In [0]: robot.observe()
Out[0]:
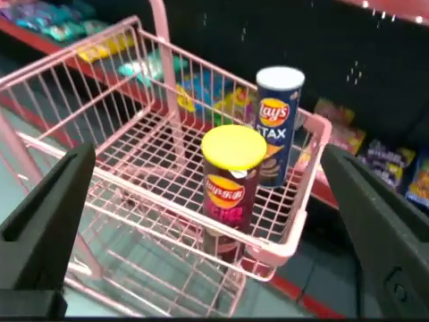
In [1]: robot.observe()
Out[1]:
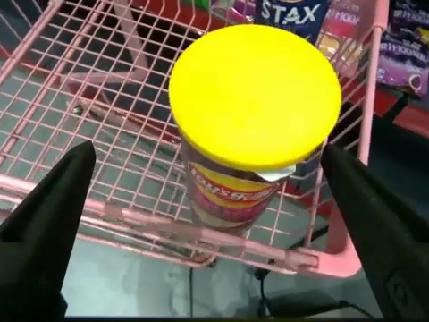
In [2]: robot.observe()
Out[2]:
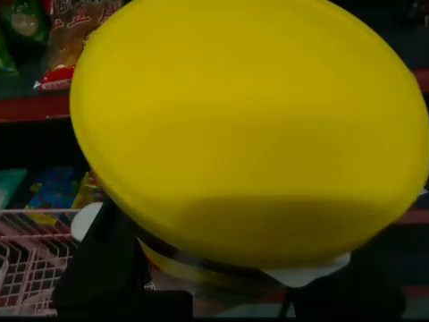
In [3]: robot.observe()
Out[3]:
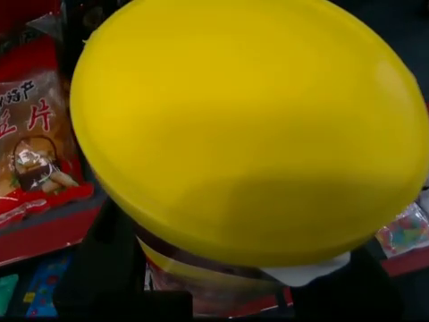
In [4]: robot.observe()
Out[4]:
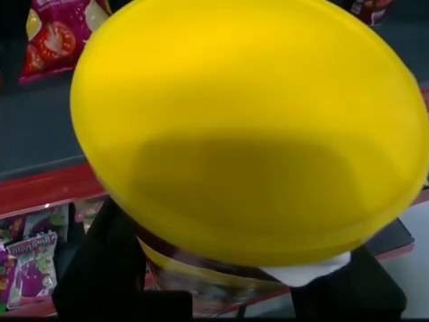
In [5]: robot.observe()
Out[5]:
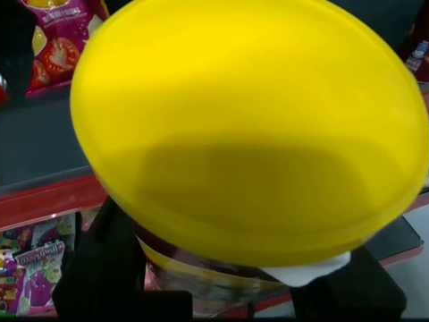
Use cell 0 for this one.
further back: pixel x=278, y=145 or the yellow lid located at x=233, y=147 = pixel x=278, y=145
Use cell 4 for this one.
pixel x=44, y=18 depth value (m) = 0.348
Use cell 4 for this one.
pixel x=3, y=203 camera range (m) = 0.283
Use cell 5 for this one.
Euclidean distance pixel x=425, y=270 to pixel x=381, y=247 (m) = 0.240
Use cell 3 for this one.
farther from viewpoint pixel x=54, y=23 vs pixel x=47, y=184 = pixel x=54, y=23
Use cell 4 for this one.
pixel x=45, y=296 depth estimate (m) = 0.579
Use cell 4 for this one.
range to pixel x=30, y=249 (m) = 0.617
